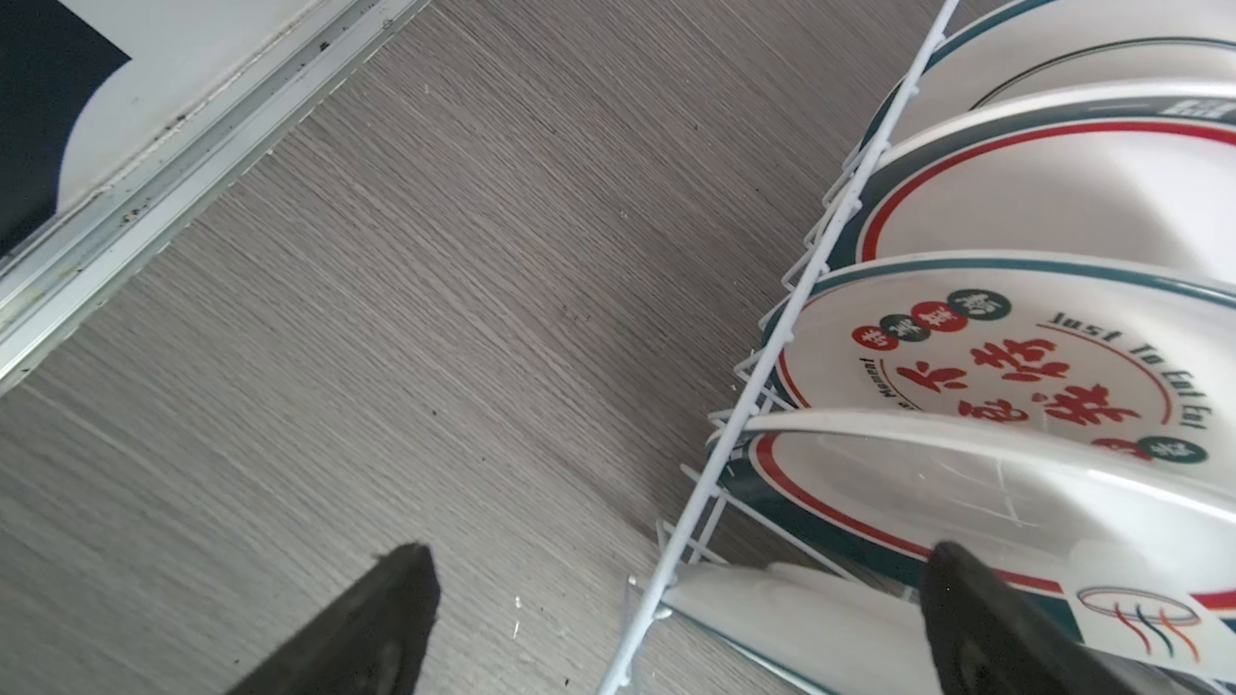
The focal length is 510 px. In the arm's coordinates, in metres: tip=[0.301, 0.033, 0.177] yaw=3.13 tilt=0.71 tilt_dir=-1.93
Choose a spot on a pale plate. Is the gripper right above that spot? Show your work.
Pale plate: pixel (1216, 181)
Spot straight below the gripper: (574, 466)
Error right in the image ≈ 0.156 m
Error up in the image ≈ 0.086 m
Image right, in the arm's axes = (cos(yaw), sin(yaw)) = (cos(3.13), sin(3.13)) = (-1.000, 0.012)
Image up, in the arm's axes = (-sin(yaw), cos(yaw)) = (-0.012, -1.000)
Move = error right · image right + error up · image up = 0.156 · (-1.000, 0.012) + 0.086 · (-0.012, -1.000) = (-0.157, -0.084) m
Goal = tip + move = (0.301, 0.033) + (-0.157, -0.084) = (0.144, -0.051) m
Distance to move = √((-0.157)² + (-0.084)²) = 0.178 m
Lined up (within 0.02 m)? 0.178 ≥ 0.02, so no
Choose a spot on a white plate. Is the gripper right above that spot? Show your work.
White plate: pixel (1221, 386)
Spot straight below the gripper: (574, 466)
Error right in the image ≈ 0.150 m
Error up in the image ≈ 0.033 m
Image right, in the arm's axes = (cos(yaw), sin(yaw)) = (cos(3.13), sin(3.13)) = (-1.000, 0.012)
Image up, in the arm's axes = (-sin(yaw), cos(yaw)) = (-0.012, -1.000)
Move = error right · image right + error up · image up = 0.150 · (-1.000, 0.012) + 0.033 · (-0.012, -1.000) = (-0.150, -0.031) m
Goal = tip + move = (0.301, 0.033) + (-0.150, -0.031) = (0.151, 0.002) m
Distance to move = √((-0.150)² + (-0.031)²) = 0.153 m
Lined up (within 0.02 m)? 0.153 ≥ 0.02, so no
